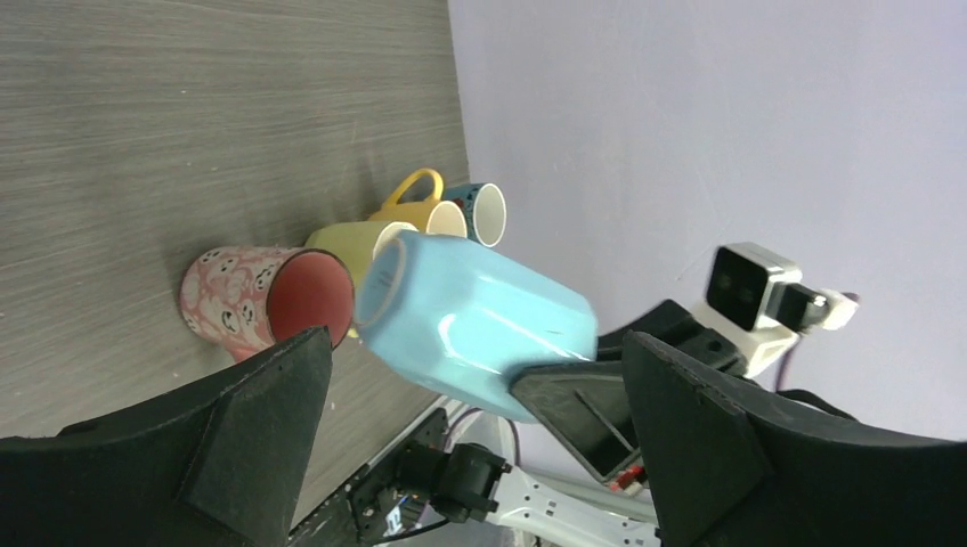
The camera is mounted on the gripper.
**So, the blue mug at (464, 319) or the yellow handle, which would you say is farther from the gripper's fingertips?**
the yellow handle

**is the pink mug at (263, 293) down or up from the yellow handle in the photo? one word answer**
down

**Determine whether the pink mug at (263, 293) must move left or right to become horizontally centred in the image.**
right

**Judging by depth from the camera, is the pink mug at (263, 293) farther or closer than the blue mug at (464, 319)?**
farther

